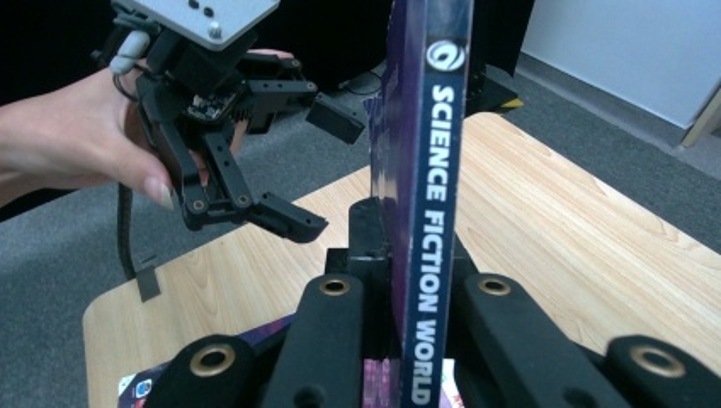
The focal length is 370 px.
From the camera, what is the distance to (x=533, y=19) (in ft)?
5.087

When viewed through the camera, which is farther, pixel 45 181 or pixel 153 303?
pixel 153 303

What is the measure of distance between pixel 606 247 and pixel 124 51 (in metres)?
0.453

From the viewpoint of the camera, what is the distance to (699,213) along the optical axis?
110.5 centimetres

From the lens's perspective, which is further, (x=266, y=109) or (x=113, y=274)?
(x=113, y=274)

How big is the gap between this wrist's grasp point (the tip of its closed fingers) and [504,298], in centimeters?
4.9

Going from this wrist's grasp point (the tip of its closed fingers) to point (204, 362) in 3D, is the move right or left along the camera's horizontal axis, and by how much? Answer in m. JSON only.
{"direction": "left", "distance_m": 0.033}

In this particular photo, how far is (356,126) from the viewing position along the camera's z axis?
0.267 metres

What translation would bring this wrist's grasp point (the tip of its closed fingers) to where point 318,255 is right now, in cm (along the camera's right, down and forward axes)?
(-5.5, 5.3, 30.9)

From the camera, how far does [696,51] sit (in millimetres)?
1140

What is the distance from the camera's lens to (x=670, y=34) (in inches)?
46.07

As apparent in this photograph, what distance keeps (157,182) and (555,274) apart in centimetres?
36.9

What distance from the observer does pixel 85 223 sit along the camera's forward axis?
4.431 ft

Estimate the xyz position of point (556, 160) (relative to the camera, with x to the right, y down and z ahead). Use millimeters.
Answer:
(261, -57, 485)

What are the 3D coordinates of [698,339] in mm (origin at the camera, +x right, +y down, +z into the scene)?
(300, 120, 325)

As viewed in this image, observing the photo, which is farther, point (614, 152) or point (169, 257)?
point (614, 152)

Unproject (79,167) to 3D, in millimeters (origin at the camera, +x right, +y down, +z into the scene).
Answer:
(-166, -21, 216)

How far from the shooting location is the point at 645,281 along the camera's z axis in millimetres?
364

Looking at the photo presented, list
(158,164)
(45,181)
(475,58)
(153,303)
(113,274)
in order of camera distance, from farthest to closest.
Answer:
(475,58), (113,274), (153,303), (45,181), (158,164)

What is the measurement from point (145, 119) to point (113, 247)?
4.258 feet

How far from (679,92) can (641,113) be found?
12.6cm

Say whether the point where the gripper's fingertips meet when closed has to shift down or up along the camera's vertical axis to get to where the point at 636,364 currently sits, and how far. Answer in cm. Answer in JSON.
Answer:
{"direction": "down", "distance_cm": 1.6}

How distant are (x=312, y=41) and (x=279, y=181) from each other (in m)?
0.576

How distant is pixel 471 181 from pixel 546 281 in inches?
6.10

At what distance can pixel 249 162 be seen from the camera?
1.492 metres

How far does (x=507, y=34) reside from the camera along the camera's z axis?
4.489ft

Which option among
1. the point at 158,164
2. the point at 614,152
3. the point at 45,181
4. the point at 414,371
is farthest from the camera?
the point at 614,152
